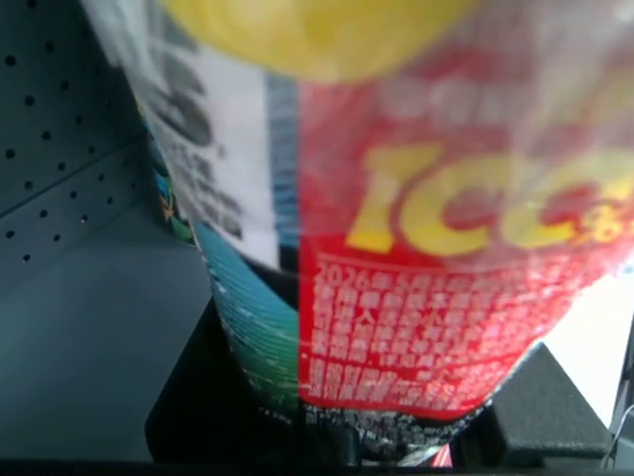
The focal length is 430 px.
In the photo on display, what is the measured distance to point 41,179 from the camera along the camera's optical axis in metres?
0.291

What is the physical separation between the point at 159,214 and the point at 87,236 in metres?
0.058

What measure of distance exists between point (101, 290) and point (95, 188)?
8.0 cm

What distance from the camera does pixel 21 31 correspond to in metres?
0.243

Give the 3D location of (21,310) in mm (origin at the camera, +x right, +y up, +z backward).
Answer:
(-204, -50, -295)

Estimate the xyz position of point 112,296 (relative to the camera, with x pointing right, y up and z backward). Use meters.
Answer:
(-0.147, -0.043, -0.310)

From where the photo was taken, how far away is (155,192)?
382 millimetres

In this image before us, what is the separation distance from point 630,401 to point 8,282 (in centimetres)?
51.8

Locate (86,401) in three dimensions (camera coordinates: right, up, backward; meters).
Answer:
(-0.138, -0.097, -0.254)

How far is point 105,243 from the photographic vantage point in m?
0.344

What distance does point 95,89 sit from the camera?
29.7 cm

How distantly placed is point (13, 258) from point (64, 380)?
96 millimetres

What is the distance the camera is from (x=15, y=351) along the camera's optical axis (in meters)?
0.273

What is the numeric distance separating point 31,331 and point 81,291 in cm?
4.0

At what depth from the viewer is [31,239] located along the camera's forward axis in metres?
0.301

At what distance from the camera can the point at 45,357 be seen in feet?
0.892

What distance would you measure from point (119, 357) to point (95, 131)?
16.2 cm

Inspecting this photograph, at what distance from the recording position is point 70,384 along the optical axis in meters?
0.261
